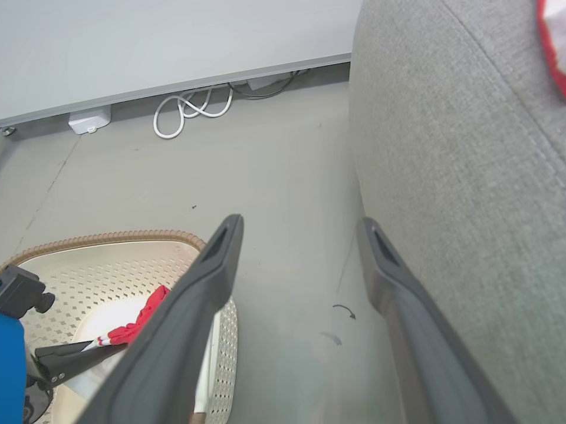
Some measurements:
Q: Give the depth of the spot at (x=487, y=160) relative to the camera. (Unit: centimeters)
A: 11.6 centimeters or so.
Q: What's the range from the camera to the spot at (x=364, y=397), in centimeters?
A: It's roughly 33.5 centimeters from the lens.
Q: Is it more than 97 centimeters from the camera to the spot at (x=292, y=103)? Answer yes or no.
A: No.
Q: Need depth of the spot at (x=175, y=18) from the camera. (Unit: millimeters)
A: Its depth is about 544 millimeters.
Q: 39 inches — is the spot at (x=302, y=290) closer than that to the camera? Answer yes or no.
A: Yes.
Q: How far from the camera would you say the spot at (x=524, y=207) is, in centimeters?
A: Approximately 9.9 centimeters.
